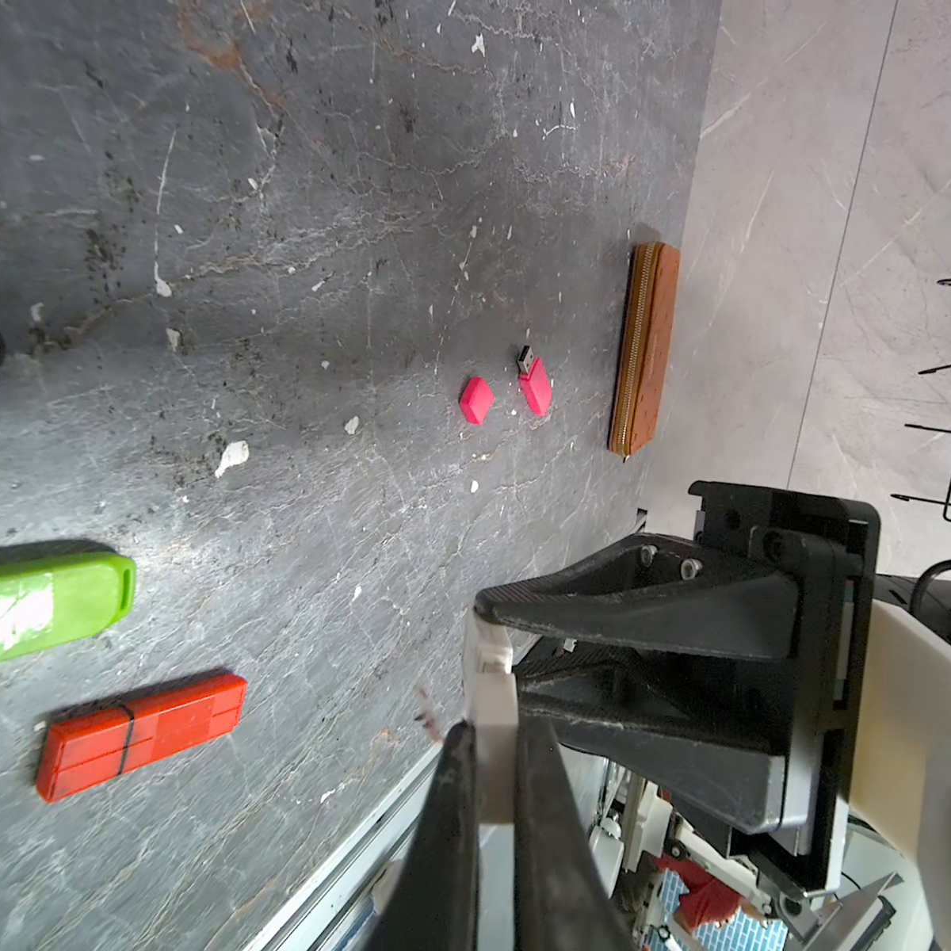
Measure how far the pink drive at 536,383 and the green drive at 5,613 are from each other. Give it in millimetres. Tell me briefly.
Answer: About 274 millimetres.
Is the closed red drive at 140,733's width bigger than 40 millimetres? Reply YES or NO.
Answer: NO.
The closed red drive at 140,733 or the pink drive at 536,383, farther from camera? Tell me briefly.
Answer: That's the pink drive.
